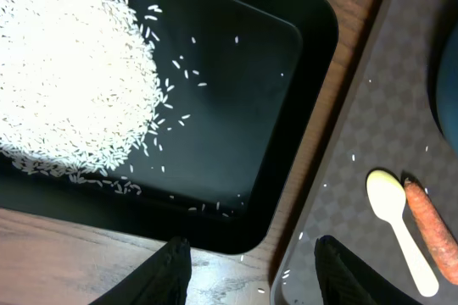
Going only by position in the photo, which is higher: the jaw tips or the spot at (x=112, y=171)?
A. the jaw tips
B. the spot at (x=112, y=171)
B
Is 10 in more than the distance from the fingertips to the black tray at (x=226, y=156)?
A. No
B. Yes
B
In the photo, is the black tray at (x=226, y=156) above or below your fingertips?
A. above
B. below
A
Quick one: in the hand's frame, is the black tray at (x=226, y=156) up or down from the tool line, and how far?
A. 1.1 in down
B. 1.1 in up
A
